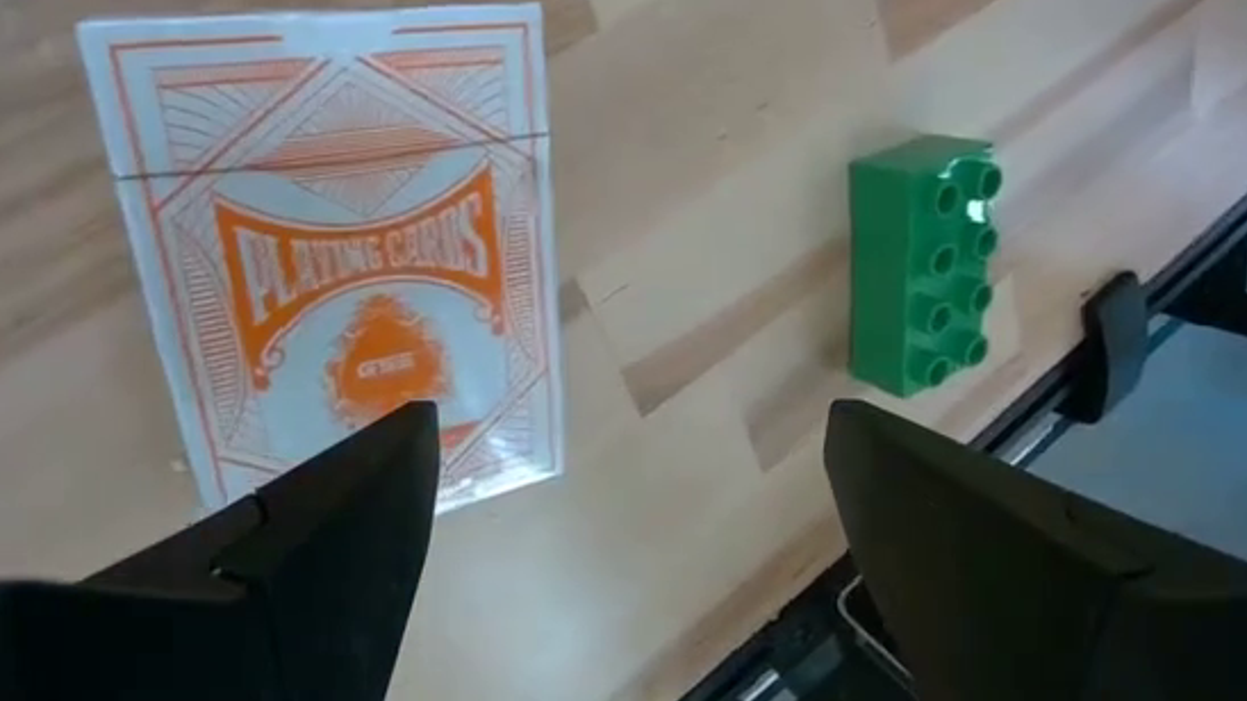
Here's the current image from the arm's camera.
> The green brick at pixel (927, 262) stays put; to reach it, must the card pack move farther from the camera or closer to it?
farther
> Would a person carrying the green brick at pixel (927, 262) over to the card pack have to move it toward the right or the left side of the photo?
left
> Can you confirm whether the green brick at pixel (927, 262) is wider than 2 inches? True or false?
False.
